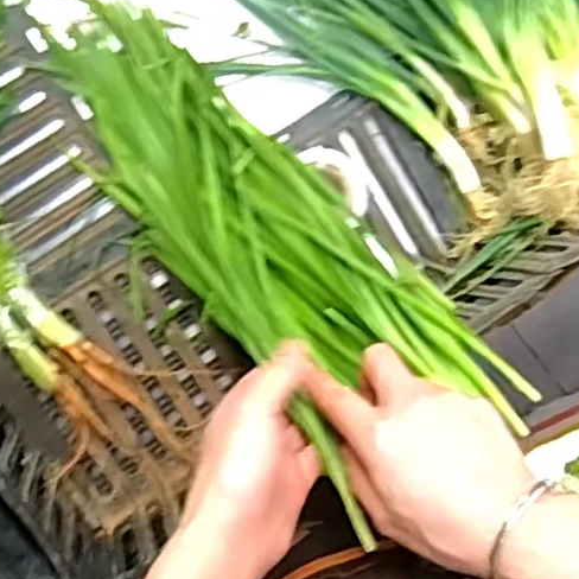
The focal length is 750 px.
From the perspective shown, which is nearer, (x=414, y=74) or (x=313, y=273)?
(x=313, y=273)

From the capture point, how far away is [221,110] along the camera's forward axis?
0.522m

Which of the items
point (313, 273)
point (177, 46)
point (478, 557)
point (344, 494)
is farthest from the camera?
point (177, 46)

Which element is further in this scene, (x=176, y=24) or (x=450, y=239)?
(x=450, y=239)

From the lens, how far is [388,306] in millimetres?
479

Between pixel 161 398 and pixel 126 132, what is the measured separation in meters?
0.194

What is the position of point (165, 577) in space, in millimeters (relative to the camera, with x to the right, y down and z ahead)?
(-58, 134, 356)

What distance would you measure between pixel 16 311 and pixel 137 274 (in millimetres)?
87

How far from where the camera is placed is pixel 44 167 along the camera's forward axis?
523 mm

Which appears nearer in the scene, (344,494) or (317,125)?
(344,494)

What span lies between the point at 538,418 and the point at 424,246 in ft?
2.964

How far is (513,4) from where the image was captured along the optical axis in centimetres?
52.9

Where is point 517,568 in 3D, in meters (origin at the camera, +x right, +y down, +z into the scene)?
(0.102, 0.125, 0.351)

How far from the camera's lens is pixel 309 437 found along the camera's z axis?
1.510 ft

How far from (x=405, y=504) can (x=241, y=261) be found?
0.190 metres

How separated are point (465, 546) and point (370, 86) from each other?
0.340m

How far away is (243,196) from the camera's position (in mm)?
508

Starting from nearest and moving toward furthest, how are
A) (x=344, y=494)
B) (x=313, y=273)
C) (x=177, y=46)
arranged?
1. (x=344, y=494)
2. (x=313, y=273)
3. (x=177, y=46)

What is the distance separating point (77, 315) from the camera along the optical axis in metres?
0.531

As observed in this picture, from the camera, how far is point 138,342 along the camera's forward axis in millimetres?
542

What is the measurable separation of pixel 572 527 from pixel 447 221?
0.293 m

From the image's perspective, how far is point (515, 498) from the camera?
0.365 meters

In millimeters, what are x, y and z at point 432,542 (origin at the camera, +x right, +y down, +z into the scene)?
(68, 120, 370)
